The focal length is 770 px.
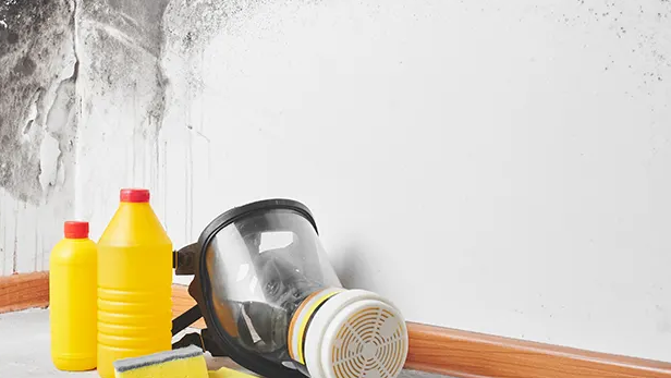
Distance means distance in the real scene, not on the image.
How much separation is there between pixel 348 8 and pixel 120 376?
2.70 ft

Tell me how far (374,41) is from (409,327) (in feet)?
1.82

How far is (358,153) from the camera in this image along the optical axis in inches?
60.6

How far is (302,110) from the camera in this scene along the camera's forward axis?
63.6 inches

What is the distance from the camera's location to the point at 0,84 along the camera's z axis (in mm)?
1848

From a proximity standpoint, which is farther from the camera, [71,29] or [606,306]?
[71,29]

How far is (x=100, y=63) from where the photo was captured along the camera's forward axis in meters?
1.97

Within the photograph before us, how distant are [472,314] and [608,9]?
574 mm

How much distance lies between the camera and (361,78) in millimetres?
1530

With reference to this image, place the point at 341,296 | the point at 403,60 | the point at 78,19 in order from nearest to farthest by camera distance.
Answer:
the point at 341,296, the point at 403,60, the point at 78,19

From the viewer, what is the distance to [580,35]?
4.22 ft

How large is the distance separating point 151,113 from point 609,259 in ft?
3.67

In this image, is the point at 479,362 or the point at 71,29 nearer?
the point at 479,362

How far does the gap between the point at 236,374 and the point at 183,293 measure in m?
0.50

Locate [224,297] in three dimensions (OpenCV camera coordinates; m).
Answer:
(-0.20, 0.20, 1.40)

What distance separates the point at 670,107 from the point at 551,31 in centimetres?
23

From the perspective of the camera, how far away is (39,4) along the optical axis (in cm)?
194

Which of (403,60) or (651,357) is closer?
(651,357)

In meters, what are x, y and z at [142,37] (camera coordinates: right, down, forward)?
(-0.47, -0.37, 1.88)

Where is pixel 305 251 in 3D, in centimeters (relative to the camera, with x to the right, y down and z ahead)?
(-6, 11, 142)

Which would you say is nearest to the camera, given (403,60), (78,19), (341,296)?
(341,296)

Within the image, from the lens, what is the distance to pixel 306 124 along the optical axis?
5.29 ft

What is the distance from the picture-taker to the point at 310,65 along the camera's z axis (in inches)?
63.0
